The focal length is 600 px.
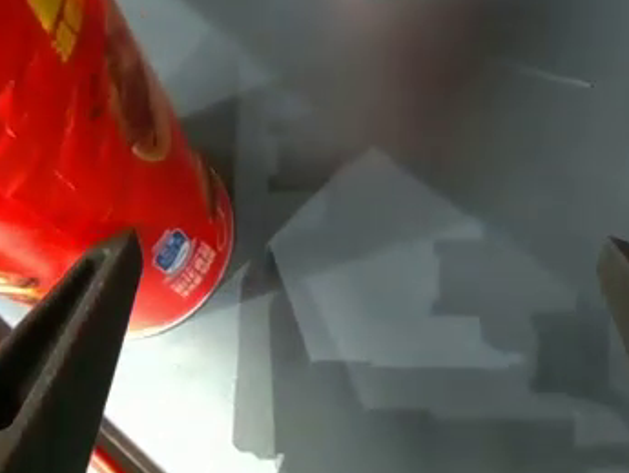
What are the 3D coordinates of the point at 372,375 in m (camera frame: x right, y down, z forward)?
(0.018, 0.043, 0.184)

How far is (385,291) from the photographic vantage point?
193 mm

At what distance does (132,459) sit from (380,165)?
0.124m

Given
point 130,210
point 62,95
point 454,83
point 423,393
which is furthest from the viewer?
point 454,83

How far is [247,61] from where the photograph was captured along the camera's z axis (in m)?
0.228

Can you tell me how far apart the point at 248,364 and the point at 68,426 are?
0.332 feet

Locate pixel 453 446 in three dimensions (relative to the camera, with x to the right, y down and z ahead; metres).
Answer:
(0.042, 0.063, 0.175)

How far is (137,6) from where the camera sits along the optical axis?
244 millimetres

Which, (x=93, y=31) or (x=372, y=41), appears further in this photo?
(x=372, y=41)

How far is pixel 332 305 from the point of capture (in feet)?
0.631

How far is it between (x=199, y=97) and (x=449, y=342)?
0.125 meters

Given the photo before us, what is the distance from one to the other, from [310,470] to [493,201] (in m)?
0.105

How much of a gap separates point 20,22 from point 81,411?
0.193 ft

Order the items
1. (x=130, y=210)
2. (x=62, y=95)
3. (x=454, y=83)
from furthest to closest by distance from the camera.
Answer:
1. (x=454, y=83)
2. (x=130, y=210)
3. (x=62, y=95)

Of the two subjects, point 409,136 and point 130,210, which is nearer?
point 130,210

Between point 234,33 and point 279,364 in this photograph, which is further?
point 234,33

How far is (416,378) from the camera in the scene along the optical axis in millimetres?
183

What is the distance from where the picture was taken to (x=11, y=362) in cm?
8.8

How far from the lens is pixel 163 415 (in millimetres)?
185

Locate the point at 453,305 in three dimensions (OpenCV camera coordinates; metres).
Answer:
(0.044, 0.022, 0.190)

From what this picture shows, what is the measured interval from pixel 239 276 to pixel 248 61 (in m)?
0.084

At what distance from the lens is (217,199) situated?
0.189 meters

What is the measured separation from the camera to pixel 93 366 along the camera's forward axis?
9.9 cm
